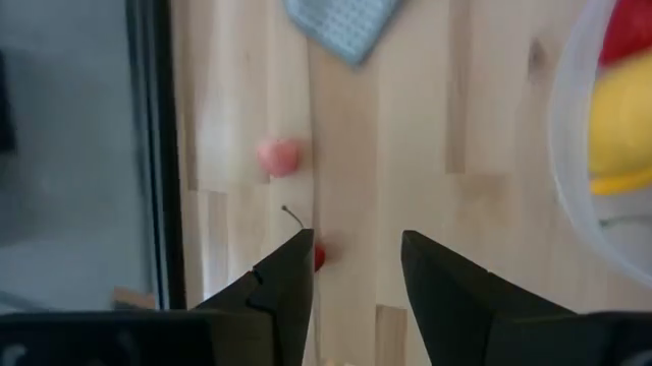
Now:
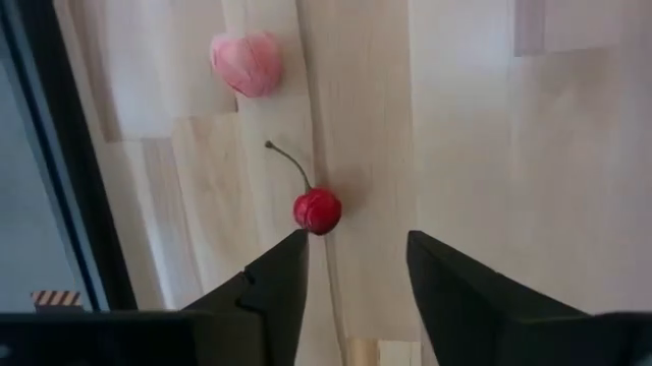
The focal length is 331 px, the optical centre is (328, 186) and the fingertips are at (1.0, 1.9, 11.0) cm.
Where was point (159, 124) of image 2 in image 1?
[220, 185]
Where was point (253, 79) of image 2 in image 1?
[276, 169]
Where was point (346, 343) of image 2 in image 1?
[322, 362]
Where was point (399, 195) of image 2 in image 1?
[366, 255]
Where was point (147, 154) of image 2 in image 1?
[210, 200]
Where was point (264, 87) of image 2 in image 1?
[285, 172]
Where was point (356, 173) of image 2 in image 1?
[339, 236]
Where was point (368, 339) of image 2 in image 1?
[337, 361]
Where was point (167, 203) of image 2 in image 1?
[217, 235]
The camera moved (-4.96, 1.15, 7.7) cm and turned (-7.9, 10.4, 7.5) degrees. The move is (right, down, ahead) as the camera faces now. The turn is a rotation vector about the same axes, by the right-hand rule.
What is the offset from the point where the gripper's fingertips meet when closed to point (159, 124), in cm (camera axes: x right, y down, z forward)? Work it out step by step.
Same point in image 1: (220, 185)
Lens distortion: small
Corrected for the turn = (220, 185) rotated by (7.9, -10.4, -7.5) degrees = (145, 157)
Disparity in y = 157 - 124 = 33 px
Pixels from centre = 157 - 186 = -29 px
Depth = (focal length × move down - pixels from centre × move ahead) / disparity = (331 × 1.15 - (-29) × 7.7) / 33 = (380.65 - (-223.3)) / 33 = 603.95 / 33 = 18.3 cm
Right of the camera ≈ -9.5 cm
Down from the camera ≈ -3.4 cm
From the fingertips = (right, down, depth) - fingertips = (-9.5, -3.4, 18.3) - (1.0, 1.9, 11.0) = (-10.5, -5.3, 7.3) cm
Between the fingers? no
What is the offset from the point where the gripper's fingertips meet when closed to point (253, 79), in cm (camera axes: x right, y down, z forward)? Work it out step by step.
Same point in image 1: (276, 169)
Lens distortion: small
Corrected for the turn = (276, 169) rotated by (7.9, -10.4, -7.5) degrees = (206, 132)
Disparity in y = 132 - 79 = 53 px
Pixels from centre = 132 - 186 = -54 px
Depth = (focal length × move down - pixels from centre × move ahead) / disparity = (331 × 1.15 - (-54) × 7.7) / 53 = (380.65 - (-415.8)) / 53 = 796.45 / 53 = 15.0 cm
Right of the camera = (x - centre x) × depth / focal length = (253 - 328) × 15.0 / 331 = -3.4 cm
Down from the camera = (y - centre y) × depth / focal length = (79 - 186) × 15.0 / 331 = -4.8 cm
From the fingertips = (right, down, depth) - fingertips = (-3.4, -4.8, 15.0) - (1.0, 1.9, 11.0) = (-4.4, -6.7, 4.0) cm
Between the fingers? no
